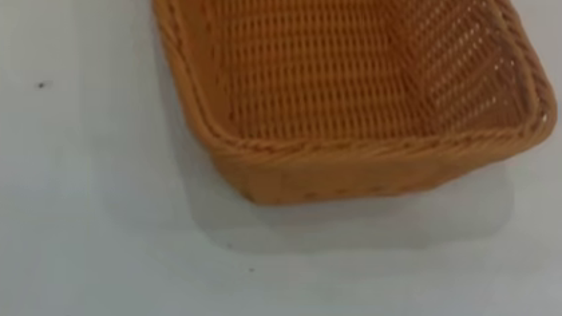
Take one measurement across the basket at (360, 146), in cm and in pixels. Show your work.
Actual size ≈ 19.7 cm
Opposite edges: (165, 55), (521, 26)
Apparent size = √((521 − 165)² + (55 − 26)²) = 357 px
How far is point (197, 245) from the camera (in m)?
0.477
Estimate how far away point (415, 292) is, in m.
0.466
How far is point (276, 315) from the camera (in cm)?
45.5
